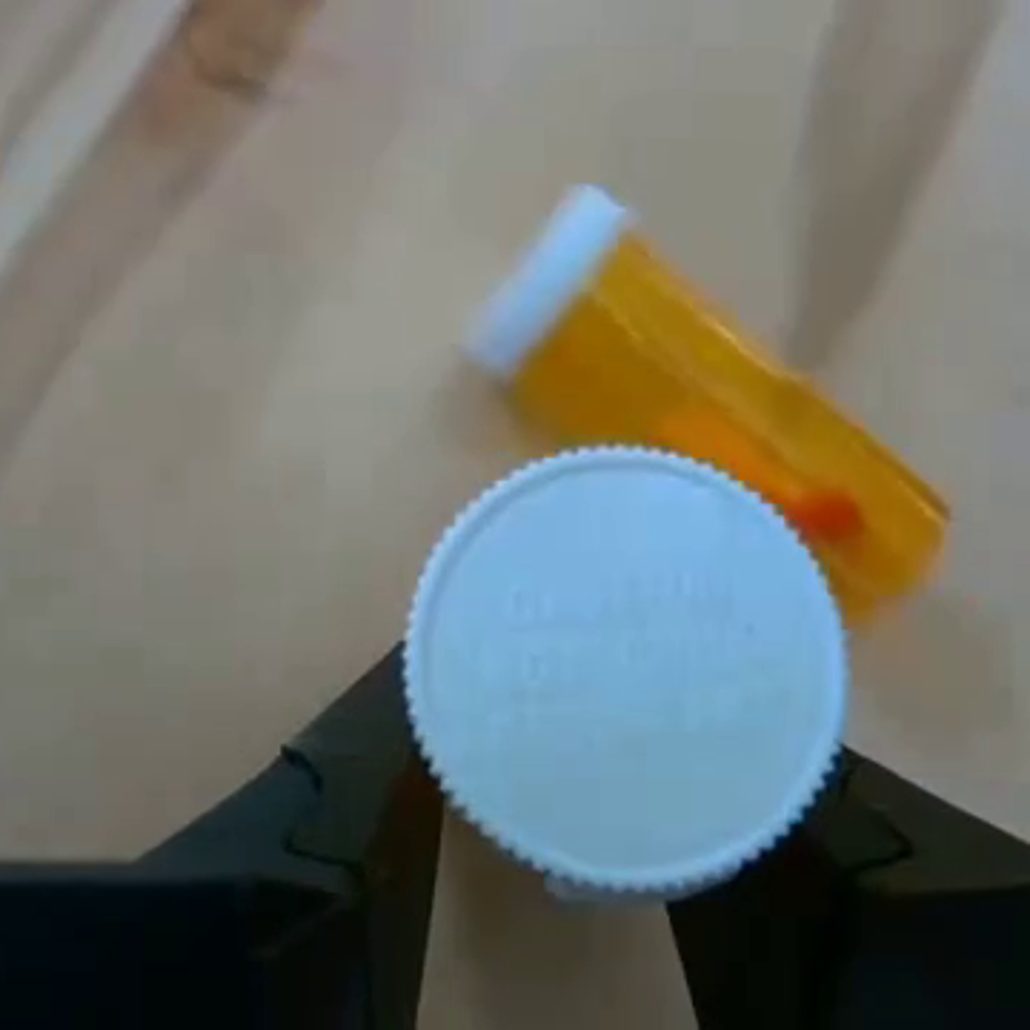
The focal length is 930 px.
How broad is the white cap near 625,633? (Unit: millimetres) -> 28
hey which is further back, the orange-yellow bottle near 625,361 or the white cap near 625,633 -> orange-yellow bottle
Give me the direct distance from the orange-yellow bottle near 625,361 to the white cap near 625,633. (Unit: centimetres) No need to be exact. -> 6
